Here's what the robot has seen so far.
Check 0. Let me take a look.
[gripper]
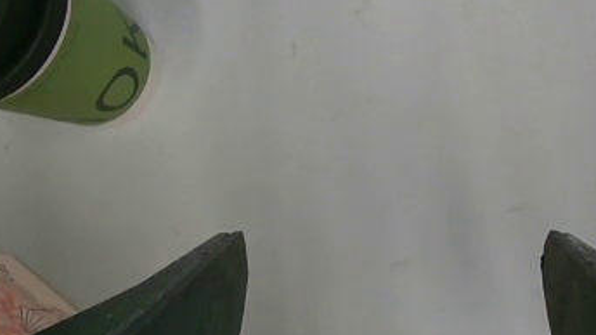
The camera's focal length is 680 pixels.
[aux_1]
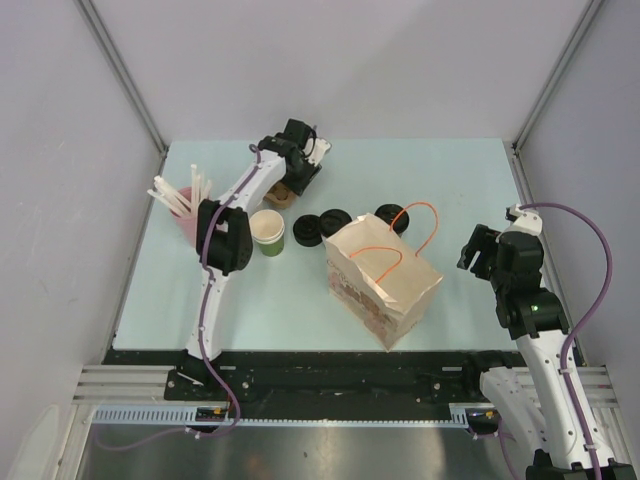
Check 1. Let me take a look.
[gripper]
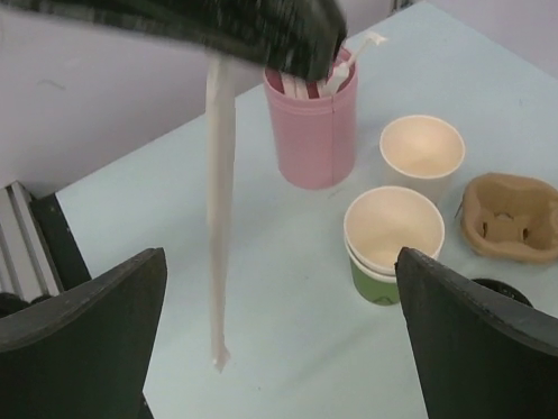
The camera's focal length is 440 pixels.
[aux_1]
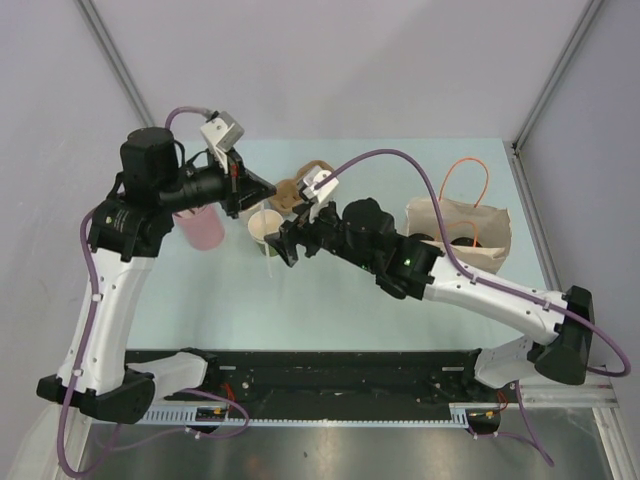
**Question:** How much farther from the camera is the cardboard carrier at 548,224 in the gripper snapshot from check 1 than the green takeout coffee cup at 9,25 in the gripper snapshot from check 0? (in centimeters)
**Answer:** 20.0 centimeters

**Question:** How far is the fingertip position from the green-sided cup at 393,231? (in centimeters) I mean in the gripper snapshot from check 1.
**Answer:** 31.4 centimeters

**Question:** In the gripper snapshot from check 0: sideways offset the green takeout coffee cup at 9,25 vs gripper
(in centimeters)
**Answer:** left: 14.9 centimeters

